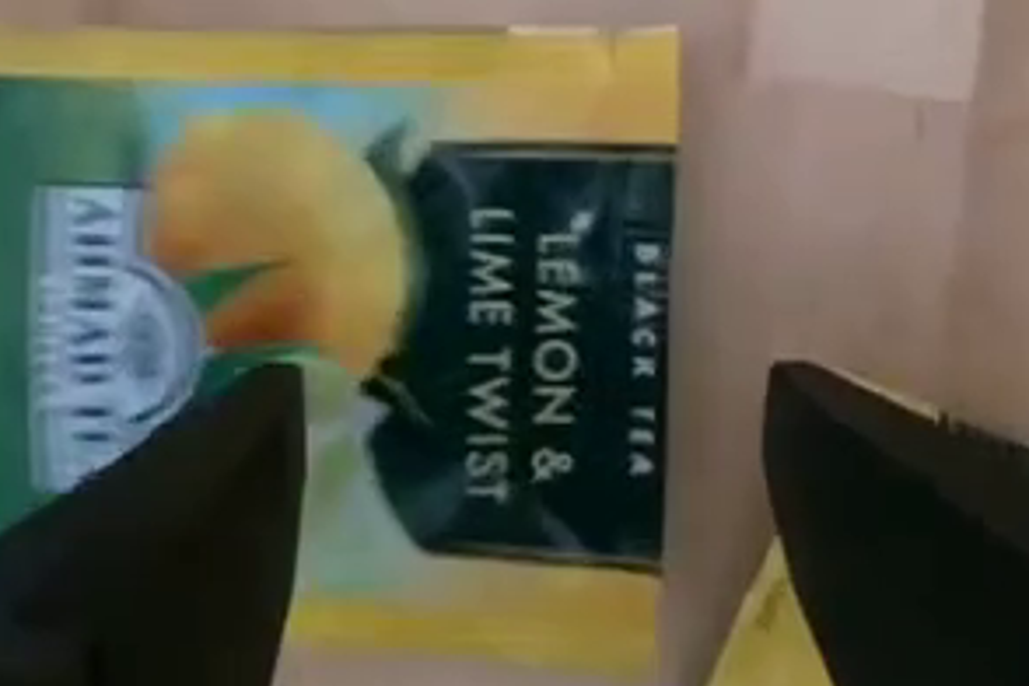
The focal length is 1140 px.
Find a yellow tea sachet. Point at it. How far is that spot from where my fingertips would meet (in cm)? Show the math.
Where the fingertips would meet: at (545, 421), depth ≈ 11.0 cm
Yellow tea sachet: at (365, 208), depth ≈ 11.4 cm
Forward = object depth − fingertip depth = 11.4 − 11.0 = 0.4 cm
Right of the fingertips ≈ -1.8 cm
Down from the fingertips ≈ -2.1 cm
Straight-line distance = √(forward² + right² + down²) = √(0.4² + (-1.8)² + (-2.1)²) = 2.8 cm
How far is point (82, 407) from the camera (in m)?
0.12
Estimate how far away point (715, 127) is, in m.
0.11
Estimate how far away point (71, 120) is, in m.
0.12
